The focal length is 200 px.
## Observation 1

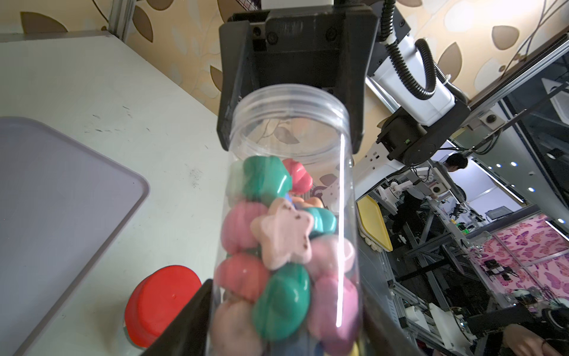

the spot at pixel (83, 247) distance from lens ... 11 inches
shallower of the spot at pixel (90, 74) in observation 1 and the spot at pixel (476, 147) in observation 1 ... the spot at pixel (90, 74) in observation 1
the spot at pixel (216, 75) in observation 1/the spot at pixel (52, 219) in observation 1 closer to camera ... the spot at pixel (52, 219) in observation 1
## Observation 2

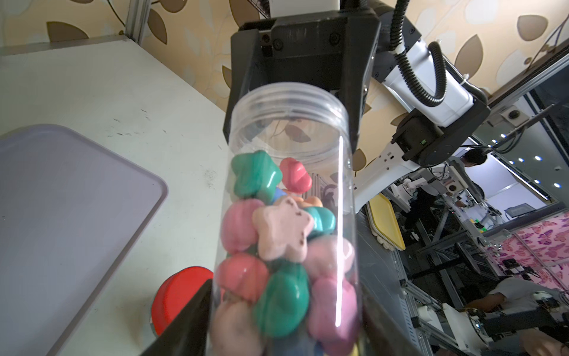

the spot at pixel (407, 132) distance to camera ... 16 inches
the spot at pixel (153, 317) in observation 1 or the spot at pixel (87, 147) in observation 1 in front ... the spot at pixel (153, 317) in observation 1
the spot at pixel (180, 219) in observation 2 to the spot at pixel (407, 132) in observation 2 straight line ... 19 inches
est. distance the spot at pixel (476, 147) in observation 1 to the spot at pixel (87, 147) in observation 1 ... 36 inches
